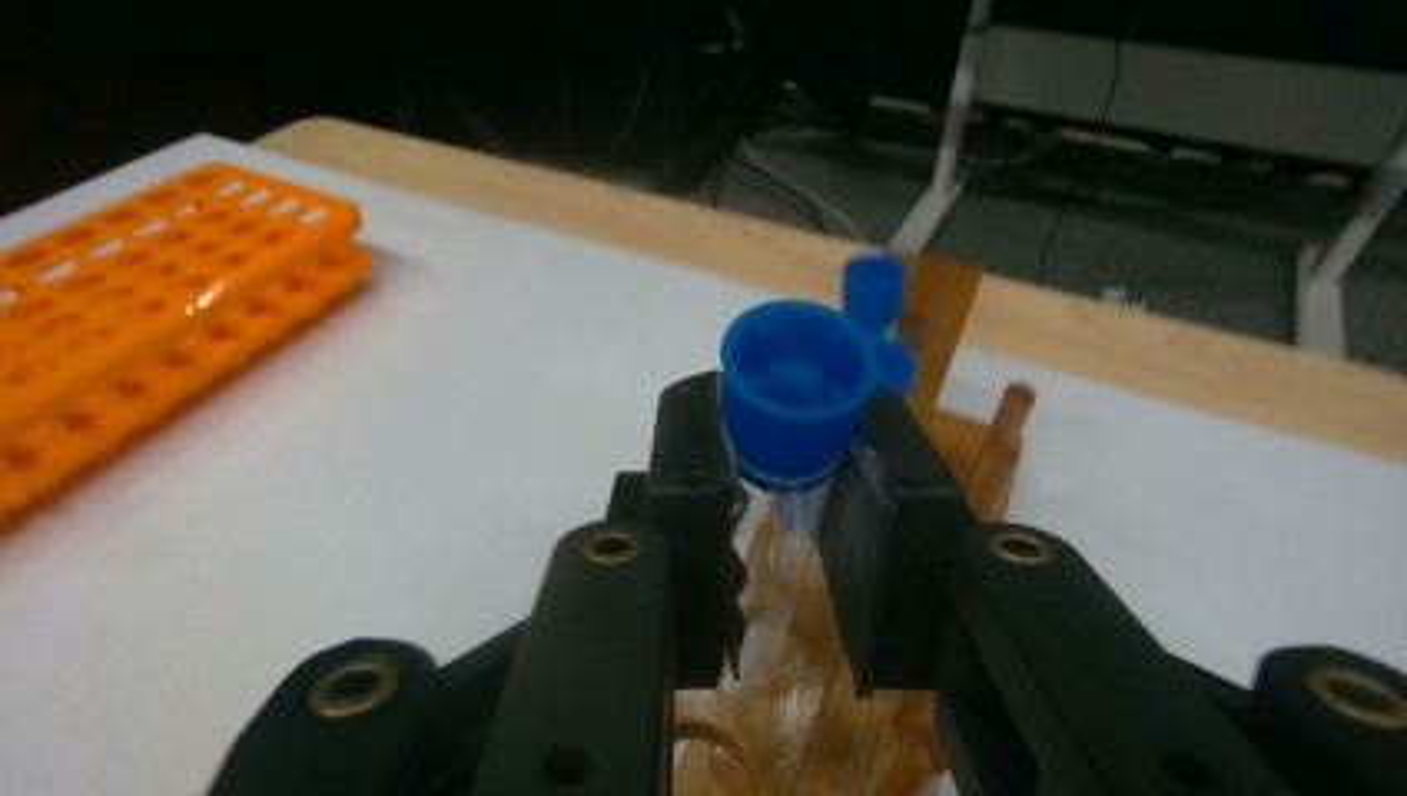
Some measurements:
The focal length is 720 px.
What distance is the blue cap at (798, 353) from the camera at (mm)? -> About 83 mm.
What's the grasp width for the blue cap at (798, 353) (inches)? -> About 0.6 in.
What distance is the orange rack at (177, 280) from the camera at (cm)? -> About 32.7 cm.
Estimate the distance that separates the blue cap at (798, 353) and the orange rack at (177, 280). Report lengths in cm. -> About 35.3 cm.
